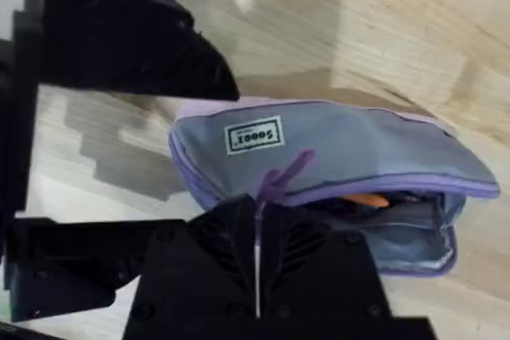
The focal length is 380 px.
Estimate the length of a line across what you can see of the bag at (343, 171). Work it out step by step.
True span ≈ 22.4 cm
Opposite edges: (179, 113), (458, 213)
Span in the image = √((458 − 179)² + (213 − 113)²) = 296 px
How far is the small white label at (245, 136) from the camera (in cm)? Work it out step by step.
True span ≈ 3.8 cm
Opposite edges: (226, 140), (281, 130)
Span in the image = √((281 − 226)² + (140 − 130)²) = 56 px
Depth = focal length × true span / span in the image = 380 × 3.8 / 56 = 25.8 cm
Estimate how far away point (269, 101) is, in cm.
27.3
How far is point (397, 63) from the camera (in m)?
0.280
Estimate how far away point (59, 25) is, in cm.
12.6
